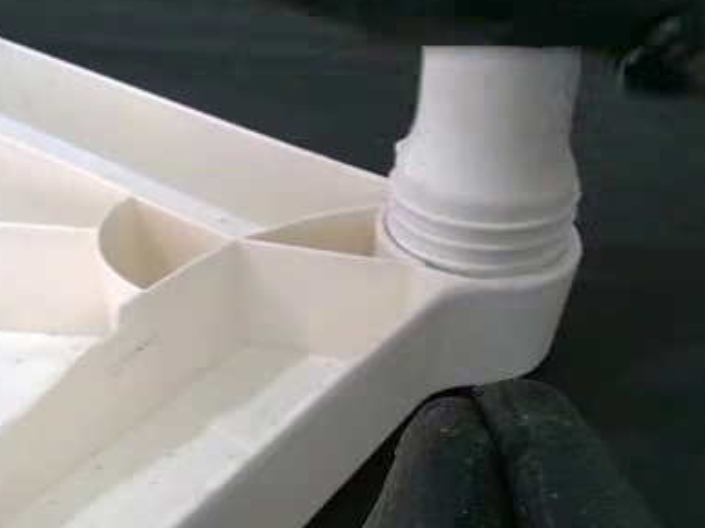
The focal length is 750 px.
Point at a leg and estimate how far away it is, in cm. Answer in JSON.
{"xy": [484, 229], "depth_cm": 18.5}
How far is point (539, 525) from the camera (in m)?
0.067
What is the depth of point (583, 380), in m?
0.230
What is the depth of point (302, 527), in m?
0.181
